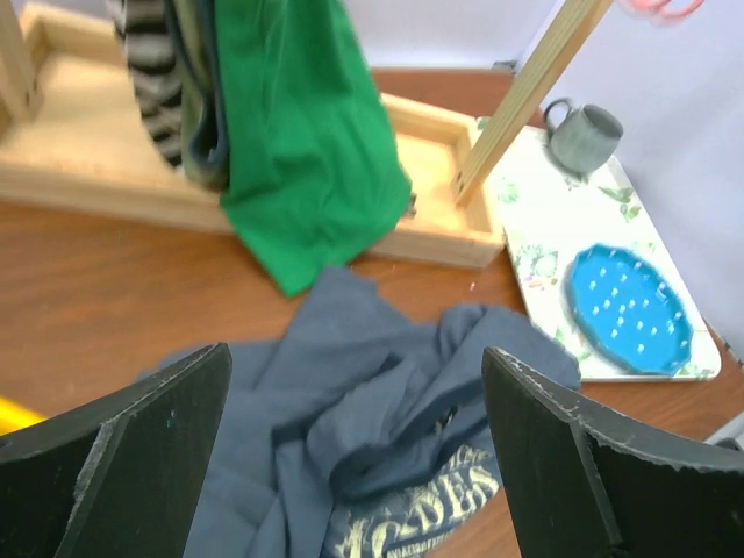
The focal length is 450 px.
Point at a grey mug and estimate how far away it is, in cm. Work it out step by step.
Pixel: (582, 142)
Opposite edges: (544, 119), (611, 153)
Size in the image = sqrt((611 - 544)**2 + (153 - 119)**2) = 75 px
Physical size ~ 12.9 cm
Depth = focal length * physical size / size in the image = 450 * 12.9 / 75 = 77.4 cm
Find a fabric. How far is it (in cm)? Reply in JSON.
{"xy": [145, 41], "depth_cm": 35.0}
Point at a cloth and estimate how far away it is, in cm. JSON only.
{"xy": [350, 409], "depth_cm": 34.6}
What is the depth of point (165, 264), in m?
0.451
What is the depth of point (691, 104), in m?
0.697
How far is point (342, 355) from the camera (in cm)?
44.0
